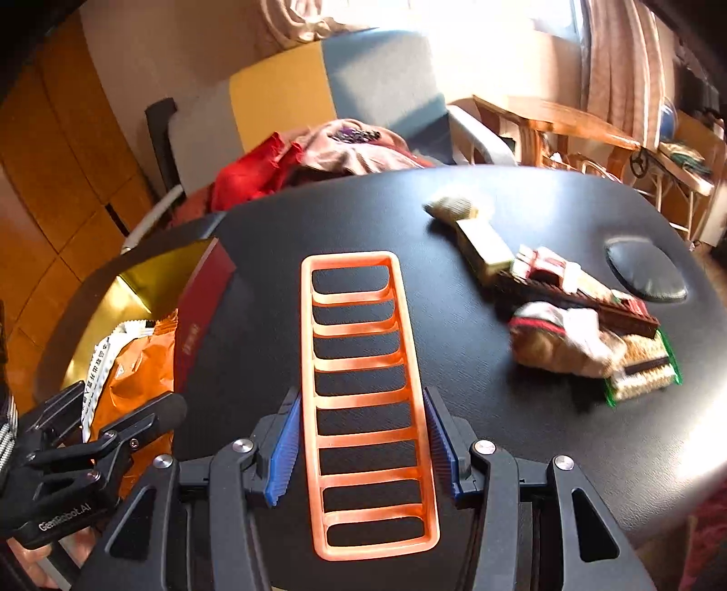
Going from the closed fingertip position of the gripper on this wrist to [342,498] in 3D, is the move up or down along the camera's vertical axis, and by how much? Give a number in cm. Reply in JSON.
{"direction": "down", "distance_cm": 8.9}

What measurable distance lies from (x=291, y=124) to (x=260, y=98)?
171 millimetres

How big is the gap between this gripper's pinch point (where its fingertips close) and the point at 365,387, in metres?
0.091

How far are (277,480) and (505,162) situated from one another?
0.642 metres

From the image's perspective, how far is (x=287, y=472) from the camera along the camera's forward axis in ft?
0.272

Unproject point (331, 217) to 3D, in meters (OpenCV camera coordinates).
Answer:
(-0.046, -0.147, 0.386)

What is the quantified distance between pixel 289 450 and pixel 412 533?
12.3 centimetres

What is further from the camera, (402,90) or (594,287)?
(402,90)

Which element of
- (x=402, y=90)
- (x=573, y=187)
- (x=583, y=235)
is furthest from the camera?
(x=402, y=90)

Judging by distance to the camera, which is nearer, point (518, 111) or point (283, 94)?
point (518, 111)

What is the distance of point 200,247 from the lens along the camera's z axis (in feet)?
1.102

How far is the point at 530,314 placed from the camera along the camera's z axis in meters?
0.174

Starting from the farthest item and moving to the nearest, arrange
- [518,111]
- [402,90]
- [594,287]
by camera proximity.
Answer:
[402,90], [518,111], [594,287]

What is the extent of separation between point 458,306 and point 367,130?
0.710 metres

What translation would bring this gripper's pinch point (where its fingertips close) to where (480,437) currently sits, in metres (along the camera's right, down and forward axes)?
(0.082, 0.047, 0.043)

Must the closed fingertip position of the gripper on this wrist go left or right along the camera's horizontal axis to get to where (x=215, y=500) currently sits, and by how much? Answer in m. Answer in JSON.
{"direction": "left", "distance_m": 0.039}

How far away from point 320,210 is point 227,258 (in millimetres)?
163

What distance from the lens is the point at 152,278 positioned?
1.262ft

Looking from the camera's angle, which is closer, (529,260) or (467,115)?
(529,260)

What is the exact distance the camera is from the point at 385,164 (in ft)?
1.747

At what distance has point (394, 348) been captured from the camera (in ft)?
0.769

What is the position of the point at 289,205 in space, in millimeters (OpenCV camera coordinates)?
(-127, -196, 444)

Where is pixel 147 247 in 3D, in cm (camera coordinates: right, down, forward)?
(-56.2, -18.8, 55.6)

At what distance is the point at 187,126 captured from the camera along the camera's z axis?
79.5cm

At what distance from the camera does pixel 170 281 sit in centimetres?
38.3

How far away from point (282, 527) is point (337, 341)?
0.545 ft

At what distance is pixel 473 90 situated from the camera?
2.815ft
